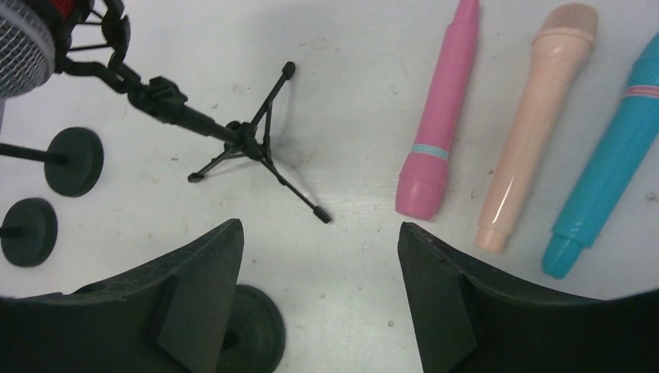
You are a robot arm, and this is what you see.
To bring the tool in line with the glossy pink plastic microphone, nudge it right.
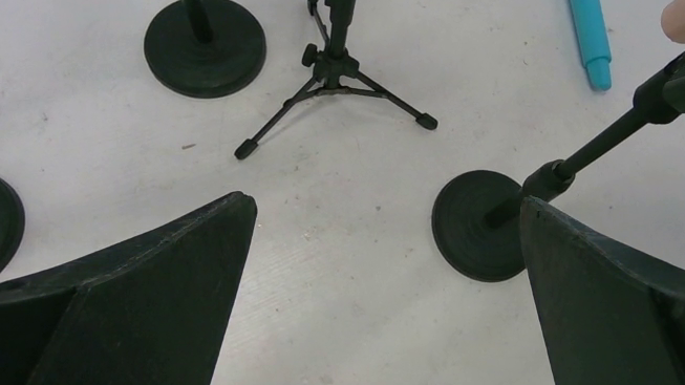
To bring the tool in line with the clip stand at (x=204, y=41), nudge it left.
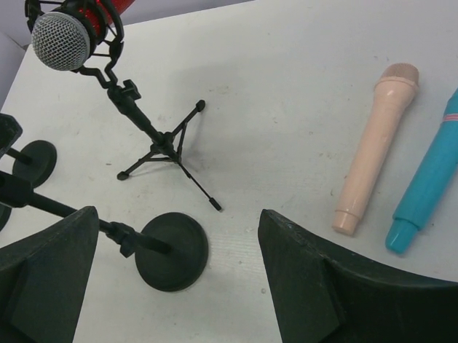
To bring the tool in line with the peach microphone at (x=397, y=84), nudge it right.
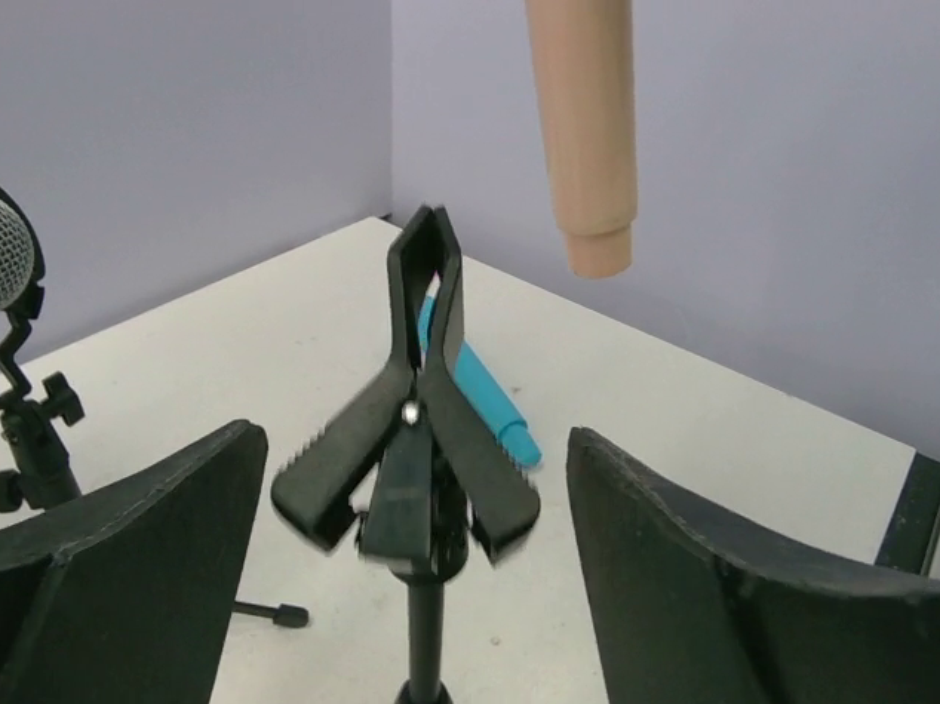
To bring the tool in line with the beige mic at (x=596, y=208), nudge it right.
